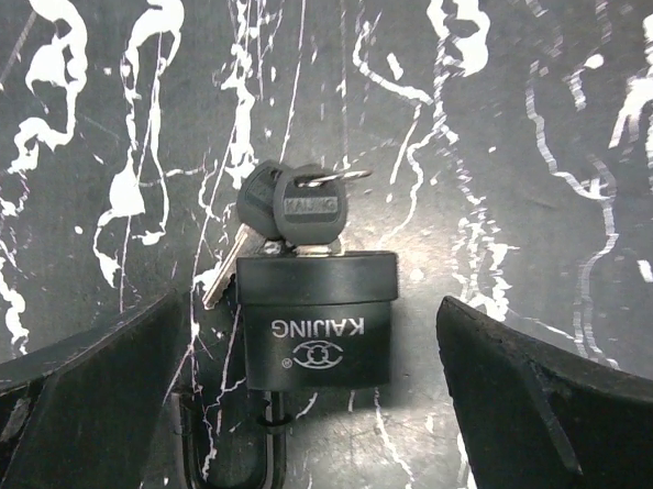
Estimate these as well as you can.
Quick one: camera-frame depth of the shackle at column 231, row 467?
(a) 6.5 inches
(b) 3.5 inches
(a) 6.5 inches
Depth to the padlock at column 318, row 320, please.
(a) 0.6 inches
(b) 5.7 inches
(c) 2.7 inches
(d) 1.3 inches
(b) 5.7 inches
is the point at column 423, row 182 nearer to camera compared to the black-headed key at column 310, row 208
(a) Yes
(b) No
(b) No
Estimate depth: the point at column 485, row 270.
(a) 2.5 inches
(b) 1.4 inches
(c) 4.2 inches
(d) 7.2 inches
(d) 7.2 inches
